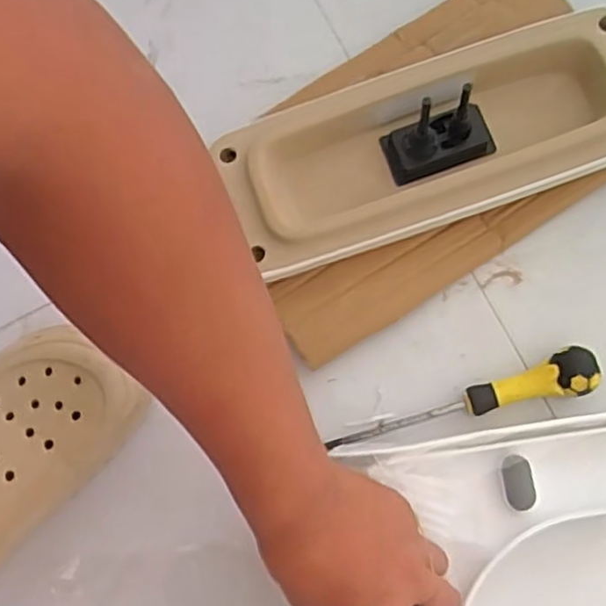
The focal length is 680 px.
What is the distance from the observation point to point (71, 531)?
505 mm

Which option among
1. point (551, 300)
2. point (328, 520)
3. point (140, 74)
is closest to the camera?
point (140, 74)

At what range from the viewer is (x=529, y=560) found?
1.419 ft

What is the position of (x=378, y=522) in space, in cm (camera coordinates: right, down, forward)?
(4.3, 12.4, 38.3)

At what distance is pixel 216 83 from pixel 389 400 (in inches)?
11.41

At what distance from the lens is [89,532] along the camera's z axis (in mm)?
502

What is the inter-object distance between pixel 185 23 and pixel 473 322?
0.342m

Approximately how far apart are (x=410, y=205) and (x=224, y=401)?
0.753 feet

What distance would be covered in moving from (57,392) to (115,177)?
0.997ft

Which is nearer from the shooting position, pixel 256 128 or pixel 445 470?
pixel 445 470

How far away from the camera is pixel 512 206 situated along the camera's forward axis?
0.494m

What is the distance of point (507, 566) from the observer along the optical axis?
1.426 ft

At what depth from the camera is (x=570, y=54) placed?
0.470 metres

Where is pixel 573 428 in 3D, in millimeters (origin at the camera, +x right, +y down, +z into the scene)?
(181, 84, 445)

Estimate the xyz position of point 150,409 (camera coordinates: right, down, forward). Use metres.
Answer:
(-0.114, 0.080, 0.511)

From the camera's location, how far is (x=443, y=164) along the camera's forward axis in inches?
19.34

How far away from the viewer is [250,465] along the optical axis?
1.074ft

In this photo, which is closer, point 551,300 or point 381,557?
point 381,557

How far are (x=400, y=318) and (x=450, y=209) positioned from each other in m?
0.089

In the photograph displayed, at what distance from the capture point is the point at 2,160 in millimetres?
185

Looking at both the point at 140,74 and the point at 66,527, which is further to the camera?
the point at 66,527

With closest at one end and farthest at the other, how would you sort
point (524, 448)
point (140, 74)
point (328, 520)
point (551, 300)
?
1. point (140, 74)
2. point (328, 520)
3. point (524, 448)
4. point (551, 300)

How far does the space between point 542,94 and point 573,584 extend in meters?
0.339
